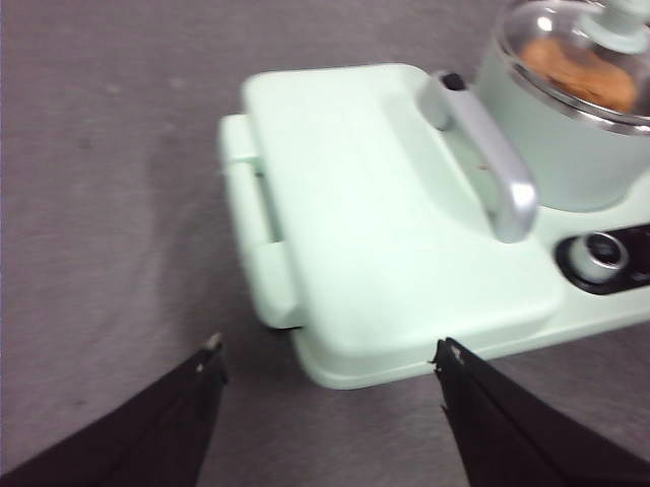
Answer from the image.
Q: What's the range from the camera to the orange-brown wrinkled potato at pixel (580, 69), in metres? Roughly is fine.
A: 0.36
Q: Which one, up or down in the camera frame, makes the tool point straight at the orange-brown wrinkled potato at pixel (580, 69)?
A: up
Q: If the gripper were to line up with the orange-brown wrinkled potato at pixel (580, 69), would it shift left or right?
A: right
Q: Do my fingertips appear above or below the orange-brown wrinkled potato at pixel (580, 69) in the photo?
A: below
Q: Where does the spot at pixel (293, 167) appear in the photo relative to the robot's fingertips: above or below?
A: above
